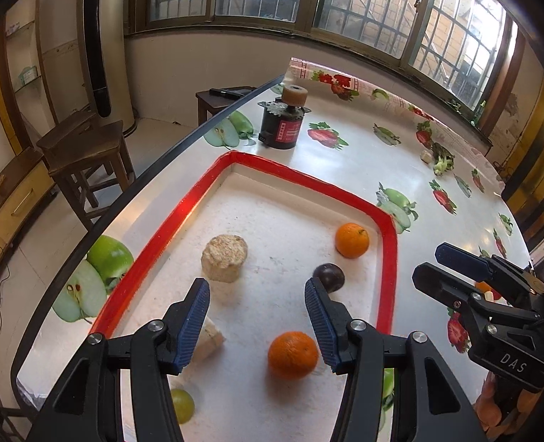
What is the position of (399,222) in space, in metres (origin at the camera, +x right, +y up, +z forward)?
(0.176, -0.001, 0.268)

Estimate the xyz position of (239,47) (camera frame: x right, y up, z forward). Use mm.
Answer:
(-176, 1087, 1048)

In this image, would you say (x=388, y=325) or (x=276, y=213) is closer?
(x=388, y=325)

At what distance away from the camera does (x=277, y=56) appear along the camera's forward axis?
104.7cm

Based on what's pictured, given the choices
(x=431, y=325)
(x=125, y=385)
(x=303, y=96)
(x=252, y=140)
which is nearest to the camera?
(x=125, y=385)

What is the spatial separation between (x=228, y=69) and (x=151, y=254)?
1466mm

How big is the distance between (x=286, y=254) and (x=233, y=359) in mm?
105

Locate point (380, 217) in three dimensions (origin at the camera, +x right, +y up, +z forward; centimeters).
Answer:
(12.4, 0.4, 23.0)

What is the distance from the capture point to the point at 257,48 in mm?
1031

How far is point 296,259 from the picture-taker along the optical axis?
202 mm

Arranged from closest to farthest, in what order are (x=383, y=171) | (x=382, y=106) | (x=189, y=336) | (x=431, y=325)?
(x=189, y=336)
(x=431, y=325)
(x=383, y=171)
(x=382, y=106)

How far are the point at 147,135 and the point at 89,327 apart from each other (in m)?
1.83

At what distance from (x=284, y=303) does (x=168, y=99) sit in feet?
6.15

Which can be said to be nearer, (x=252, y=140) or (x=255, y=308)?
(x=255, y=308)

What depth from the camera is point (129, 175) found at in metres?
0.98

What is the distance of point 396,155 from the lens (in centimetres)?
38.9

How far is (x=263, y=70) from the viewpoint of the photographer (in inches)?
44.91

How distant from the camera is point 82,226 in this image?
2.967 ft

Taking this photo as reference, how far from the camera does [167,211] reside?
19.8 centimetres

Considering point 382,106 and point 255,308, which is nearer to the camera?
point 255,308

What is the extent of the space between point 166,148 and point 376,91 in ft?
4.85

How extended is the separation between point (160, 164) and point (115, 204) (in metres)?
0.07

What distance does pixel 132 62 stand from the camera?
1185mm
